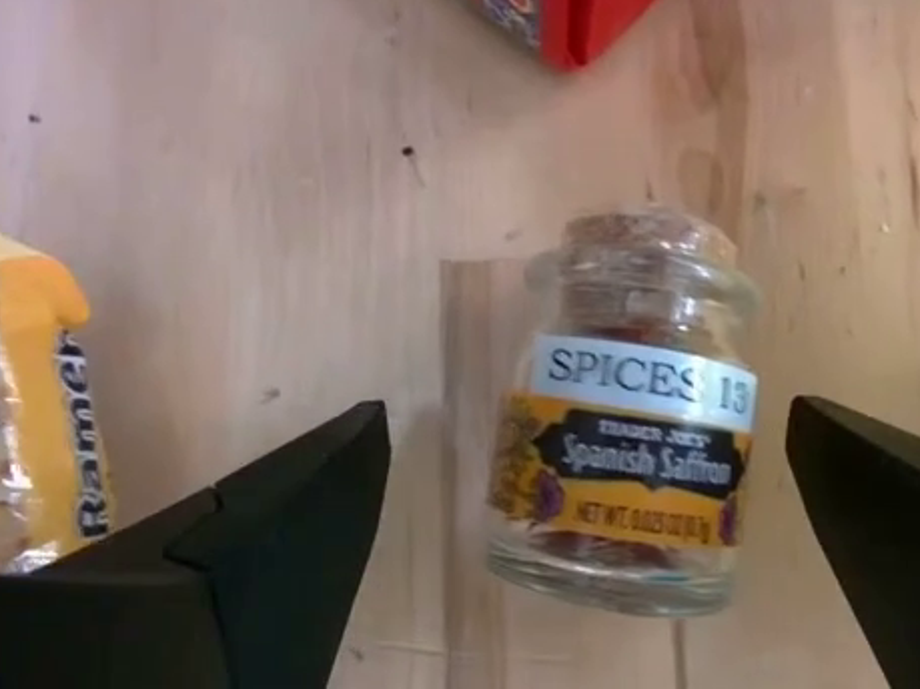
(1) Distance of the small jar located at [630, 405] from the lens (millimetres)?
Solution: 91
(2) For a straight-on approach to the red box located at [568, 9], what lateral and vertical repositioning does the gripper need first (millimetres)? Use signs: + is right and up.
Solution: -6, +67
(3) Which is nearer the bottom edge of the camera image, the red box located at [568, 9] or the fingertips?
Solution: the fingertips
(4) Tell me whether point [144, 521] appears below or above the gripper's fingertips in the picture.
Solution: below
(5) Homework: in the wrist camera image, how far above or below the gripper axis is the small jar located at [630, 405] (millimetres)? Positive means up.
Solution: +13
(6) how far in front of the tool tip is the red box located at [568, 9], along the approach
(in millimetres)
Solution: 31
